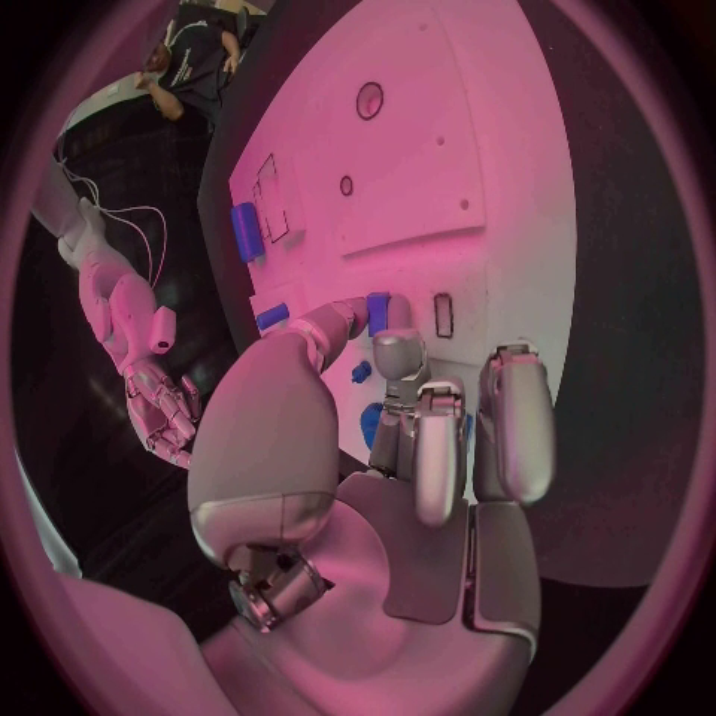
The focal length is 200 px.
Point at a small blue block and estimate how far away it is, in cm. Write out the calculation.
Pixel: (245, 220)
Edges: (241, 205), (253, 259)
Span in the image = sqrt((253 - 241)**2 + (259 - 205)**2) = 55 px
Real span ~ 6.1 cm
Depth = focal length * real span / span in the image = 200 * 6.1 / 55 = 22.2 cm
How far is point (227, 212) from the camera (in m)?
0.296
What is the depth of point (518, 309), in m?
0.093
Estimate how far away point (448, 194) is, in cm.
9.1
